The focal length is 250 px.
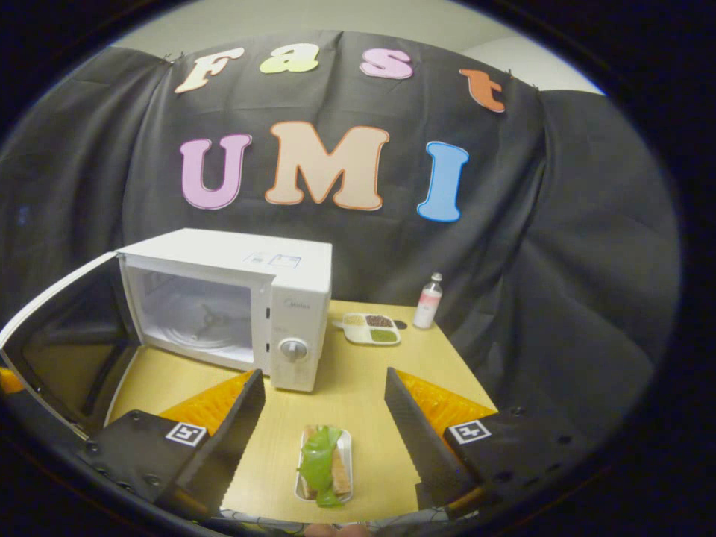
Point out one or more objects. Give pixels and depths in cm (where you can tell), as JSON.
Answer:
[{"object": "sandwich", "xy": [322, 473]}, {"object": "bench", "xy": [369, 372], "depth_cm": 52.4}]

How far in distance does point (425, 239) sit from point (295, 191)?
1.573 feet

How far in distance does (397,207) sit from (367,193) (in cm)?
11.5

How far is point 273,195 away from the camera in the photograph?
723mm

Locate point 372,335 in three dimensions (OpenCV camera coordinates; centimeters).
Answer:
(4.5, 21.6, 66.3)

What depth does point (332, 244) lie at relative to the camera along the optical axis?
80.1cm

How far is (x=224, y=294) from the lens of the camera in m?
0.587

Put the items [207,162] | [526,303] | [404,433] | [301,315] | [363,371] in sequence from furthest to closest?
[526,303]
[207,162]
[363,371]
[301,315]
[404,433]

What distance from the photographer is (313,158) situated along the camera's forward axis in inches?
27.22

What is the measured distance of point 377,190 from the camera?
74.6 centimetres

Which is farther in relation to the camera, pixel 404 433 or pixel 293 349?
pixel 293 349

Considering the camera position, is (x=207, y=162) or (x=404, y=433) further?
(x=207, y=162)

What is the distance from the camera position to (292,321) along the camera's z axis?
1.151 ft

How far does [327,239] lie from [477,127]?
0.771m

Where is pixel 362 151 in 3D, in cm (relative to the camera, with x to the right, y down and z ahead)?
(2.8, -43.0, 69.5)

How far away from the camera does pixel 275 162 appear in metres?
0.682

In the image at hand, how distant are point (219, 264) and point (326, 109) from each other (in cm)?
67.6

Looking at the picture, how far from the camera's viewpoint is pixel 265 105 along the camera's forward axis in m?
0.597
